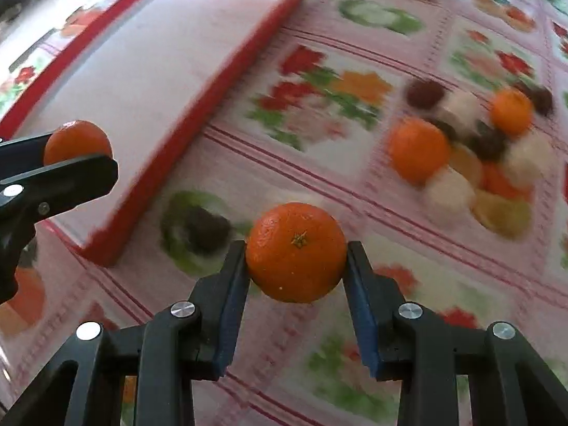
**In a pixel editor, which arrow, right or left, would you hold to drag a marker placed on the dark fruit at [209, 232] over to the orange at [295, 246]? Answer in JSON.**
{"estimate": "right"}

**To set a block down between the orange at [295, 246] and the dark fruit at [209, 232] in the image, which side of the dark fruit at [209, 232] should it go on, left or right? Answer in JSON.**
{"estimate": "right"}

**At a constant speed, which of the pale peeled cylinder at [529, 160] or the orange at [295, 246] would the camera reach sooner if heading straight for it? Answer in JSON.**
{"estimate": "the orange"}

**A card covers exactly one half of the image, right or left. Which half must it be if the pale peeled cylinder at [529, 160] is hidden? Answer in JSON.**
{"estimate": "right"}

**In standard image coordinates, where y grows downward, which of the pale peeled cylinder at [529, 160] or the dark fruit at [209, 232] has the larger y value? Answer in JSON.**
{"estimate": "the dark fruit"}

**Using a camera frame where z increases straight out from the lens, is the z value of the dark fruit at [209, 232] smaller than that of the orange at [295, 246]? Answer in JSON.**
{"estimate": "no"}

